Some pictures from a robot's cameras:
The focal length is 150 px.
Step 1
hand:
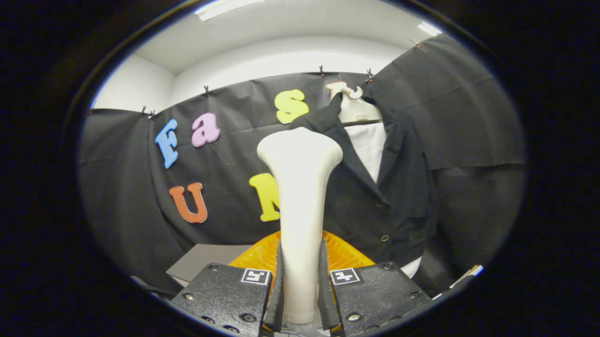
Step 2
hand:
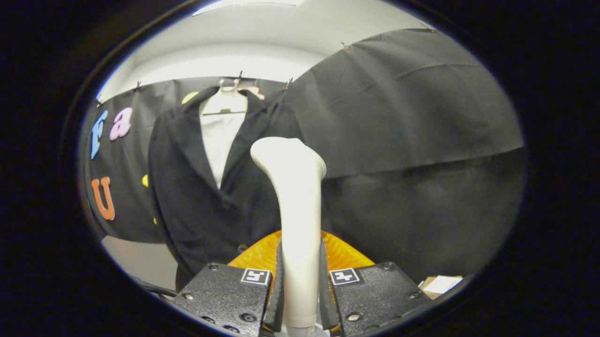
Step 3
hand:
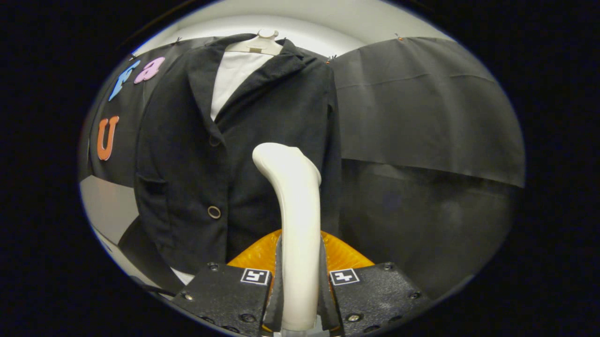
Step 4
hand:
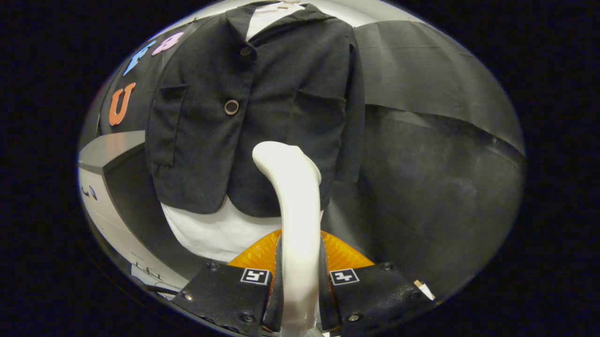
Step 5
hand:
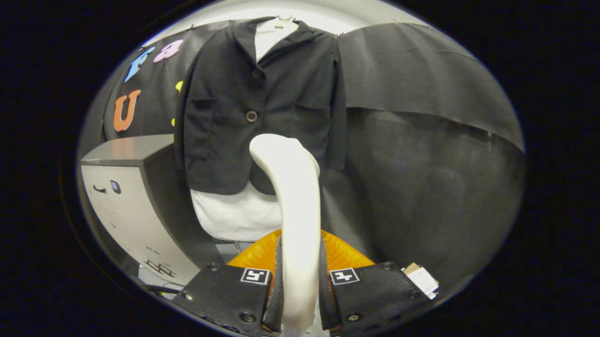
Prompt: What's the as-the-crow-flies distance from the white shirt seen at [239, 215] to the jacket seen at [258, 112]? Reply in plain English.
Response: About 0.286 m, straight-line.

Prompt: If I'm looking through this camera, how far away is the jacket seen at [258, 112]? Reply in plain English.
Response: It's about 0.290 m away.

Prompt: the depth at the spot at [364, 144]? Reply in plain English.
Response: Somewhere near 0.596 m.

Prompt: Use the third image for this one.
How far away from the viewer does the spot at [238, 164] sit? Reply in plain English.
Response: About 0.215 m from the camera.

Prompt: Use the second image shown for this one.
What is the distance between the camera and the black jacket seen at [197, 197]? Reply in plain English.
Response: Close to 0.226 m.

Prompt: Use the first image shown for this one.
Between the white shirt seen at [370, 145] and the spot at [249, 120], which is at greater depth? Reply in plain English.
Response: Looks like the spot at [249, 120].

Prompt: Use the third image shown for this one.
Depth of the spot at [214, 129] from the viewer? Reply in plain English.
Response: Roughly 0.185 m.

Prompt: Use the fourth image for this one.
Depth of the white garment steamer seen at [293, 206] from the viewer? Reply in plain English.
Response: Depth: 0.118 m.

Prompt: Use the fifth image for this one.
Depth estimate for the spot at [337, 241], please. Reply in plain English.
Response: About 0.111 m from the camera.

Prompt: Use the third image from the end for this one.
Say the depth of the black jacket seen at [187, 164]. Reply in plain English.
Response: Around 0.174 m.

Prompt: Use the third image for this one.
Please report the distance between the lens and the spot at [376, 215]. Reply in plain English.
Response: Close to 0.456 m.

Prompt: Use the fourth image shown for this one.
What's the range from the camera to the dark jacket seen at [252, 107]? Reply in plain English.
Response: 0.194 m.

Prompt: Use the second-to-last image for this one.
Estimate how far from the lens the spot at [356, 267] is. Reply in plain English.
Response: Maybe 0.073 m.

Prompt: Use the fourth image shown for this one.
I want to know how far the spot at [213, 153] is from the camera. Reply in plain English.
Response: 0.190 m from the camera.

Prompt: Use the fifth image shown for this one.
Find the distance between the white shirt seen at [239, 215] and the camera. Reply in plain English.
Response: It's roughly 0.343 m from the lens.

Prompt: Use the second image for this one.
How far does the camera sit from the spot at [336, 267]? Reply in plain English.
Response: Estimated at 0.076 m.

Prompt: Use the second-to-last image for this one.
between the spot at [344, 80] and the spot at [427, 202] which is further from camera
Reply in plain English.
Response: Looks like the spot at [427, 202].

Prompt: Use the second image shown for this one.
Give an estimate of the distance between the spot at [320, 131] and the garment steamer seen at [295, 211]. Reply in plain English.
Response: approx 0.646 m

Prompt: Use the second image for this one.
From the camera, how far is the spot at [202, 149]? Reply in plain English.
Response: Close to 0.256 m.

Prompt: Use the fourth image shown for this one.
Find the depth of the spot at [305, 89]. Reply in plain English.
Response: Maybe 0.213 m.

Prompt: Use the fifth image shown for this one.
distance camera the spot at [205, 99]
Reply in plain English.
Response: Depth: 0.238 m.

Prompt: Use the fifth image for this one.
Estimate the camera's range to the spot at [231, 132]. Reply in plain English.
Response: It's roughly 0.282 m from the lens.

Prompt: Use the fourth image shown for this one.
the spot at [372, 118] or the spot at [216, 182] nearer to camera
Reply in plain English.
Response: The spot at [216, 182] sits closer.

